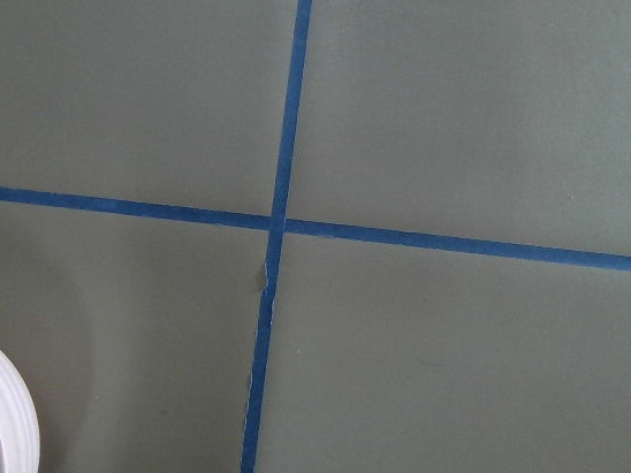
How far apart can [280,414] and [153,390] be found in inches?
3.56

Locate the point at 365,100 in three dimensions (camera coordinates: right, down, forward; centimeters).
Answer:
(3.6, -9.7, 38.0)

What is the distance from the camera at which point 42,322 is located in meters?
0.381

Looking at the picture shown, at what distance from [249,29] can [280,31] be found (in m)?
0.023

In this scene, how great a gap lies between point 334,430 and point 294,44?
276 millimetres

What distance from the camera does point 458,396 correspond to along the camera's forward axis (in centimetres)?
36.7

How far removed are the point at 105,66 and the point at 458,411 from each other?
0.351 m

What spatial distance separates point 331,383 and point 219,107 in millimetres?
211

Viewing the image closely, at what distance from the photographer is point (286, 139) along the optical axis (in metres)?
0.381

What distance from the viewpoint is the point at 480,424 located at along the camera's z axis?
0.366 metres

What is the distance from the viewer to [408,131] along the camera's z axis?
0.377m

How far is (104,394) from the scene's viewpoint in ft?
1.237

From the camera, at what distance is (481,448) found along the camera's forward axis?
1.197 ft

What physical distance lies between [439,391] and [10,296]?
310mm

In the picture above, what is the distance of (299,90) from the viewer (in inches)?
15.04

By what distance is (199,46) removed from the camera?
0.387m

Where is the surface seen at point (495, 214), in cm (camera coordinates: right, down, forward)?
(12.7, -1.5, 37.2)

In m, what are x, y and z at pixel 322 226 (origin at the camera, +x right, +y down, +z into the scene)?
(0.005, -0.007, 0.377)
